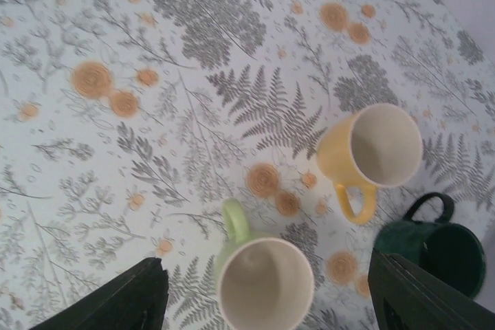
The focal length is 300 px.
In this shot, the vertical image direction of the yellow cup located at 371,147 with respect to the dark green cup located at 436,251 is up.
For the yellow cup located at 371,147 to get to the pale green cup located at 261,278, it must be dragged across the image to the left.
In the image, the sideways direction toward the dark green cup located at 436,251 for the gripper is right.
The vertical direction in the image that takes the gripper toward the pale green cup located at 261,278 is down.
